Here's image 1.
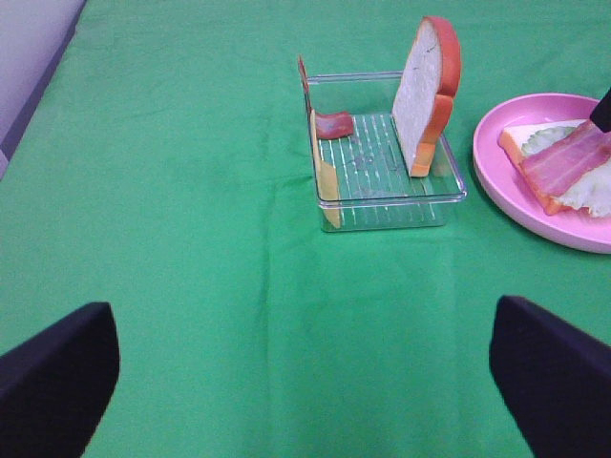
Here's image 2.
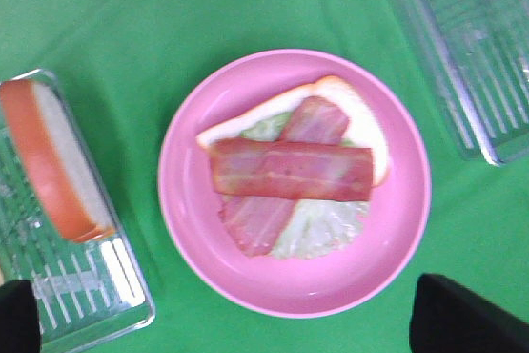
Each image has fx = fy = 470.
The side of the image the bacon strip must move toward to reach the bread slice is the left.
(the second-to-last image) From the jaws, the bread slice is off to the right as seen in the photo.
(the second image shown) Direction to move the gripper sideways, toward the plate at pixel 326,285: right.
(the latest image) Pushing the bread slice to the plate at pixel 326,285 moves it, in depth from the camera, farther
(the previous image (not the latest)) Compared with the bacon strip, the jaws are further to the left in the image.
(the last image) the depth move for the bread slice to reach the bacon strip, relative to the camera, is farther
